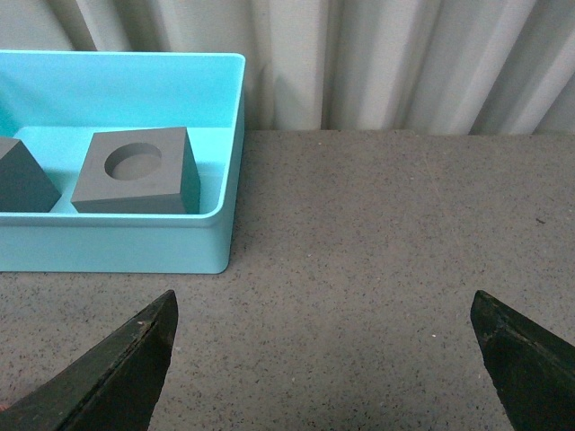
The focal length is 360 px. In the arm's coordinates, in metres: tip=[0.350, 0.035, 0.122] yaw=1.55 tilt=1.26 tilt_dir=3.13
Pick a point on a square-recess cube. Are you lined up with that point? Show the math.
Square-recess cube: at (27, 189)
Where the gripper would land if lowered vertically: below the image
Gap right in the image: about -0.272 m
Gap up in the image: about 0.205 m
Image right, in the arm's axes = (cos(yaw), sin(yaw)) = (cos(1.55), sin(1.55)) = (0.021, 1.000)
Image up, in the arm's axes = (-sin(yaw), cos(yaw)) = (-1.000, 0.021)
Move = gap right * image right + gap up * image up = -0.272 * (0.021, 1.000) + 0.205 * (-1.000, 0.021) = (-0.211, -0.268) m
Target = tip + move = (0.350, 0.035) + (-0.211, -0.268) = (0.139, -0.233) m
Distance to move = sqrt((-0.211)^2 + (-0.268)^2) = 0.341 m
Lined up (within 0.02 m)? 0.341 >= 0.02, so no
